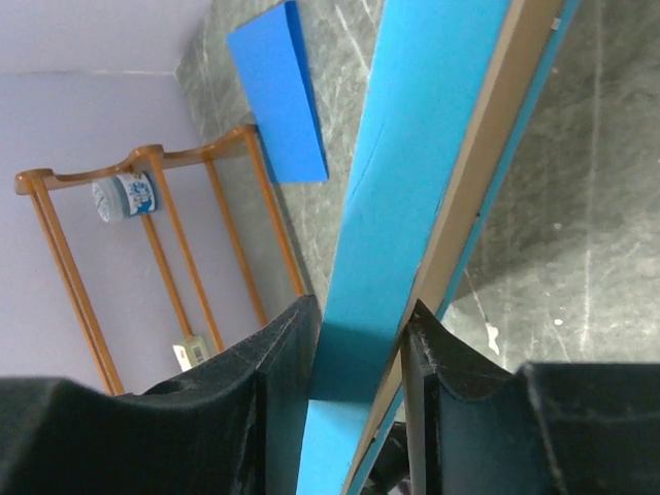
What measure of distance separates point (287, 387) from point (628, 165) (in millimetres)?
336

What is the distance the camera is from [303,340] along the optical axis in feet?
0.425

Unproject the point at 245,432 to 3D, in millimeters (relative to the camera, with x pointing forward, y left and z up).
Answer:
(76, 14, -31)

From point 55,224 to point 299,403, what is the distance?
619 mm

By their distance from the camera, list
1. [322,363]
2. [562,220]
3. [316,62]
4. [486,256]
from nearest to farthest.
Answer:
[322,363]
[562,220]
[486,256]
[316,62]

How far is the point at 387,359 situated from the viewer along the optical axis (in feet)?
0.414

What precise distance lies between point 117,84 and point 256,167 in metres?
0.352

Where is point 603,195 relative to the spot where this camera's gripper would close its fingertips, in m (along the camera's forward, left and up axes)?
(0.192, -0.213, 0.060)

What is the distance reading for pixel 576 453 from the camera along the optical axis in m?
0.029

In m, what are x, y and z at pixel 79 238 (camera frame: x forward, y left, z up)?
(0.745, 0.391, 0.014)

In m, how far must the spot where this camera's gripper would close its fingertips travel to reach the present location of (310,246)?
0.556

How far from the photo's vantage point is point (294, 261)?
2.376 ft

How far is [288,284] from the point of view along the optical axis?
771 mm

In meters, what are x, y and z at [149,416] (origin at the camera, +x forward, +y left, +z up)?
(0.046, 0.018, -0.017)

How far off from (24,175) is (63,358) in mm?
287

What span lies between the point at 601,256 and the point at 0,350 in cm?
79.1

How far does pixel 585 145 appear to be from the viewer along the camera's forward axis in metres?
0.341

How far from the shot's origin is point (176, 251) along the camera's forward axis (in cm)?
77.3

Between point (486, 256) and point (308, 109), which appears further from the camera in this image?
point (308, 109)

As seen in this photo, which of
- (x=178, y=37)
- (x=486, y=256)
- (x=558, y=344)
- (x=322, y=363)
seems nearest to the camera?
(x=322, y=363)

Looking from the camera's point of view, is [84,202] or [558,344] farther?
[84,202]

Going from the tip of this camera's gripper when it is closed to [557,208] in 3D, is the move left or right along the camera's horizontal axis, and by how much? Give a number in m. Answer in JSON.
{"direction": "right", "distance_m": 0.190}

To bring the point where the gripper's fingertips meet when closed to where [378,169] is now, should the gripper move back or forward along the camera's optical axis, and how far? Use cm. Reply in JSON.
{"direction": "back", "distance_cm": 4.3}

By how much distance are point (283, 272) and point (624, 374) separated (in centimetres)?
74.6

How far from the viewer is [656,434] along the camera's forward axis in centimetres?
2.8

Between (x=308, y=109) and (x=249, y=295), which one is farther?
(x=249, y=295)

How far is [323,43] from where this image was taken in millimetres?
547
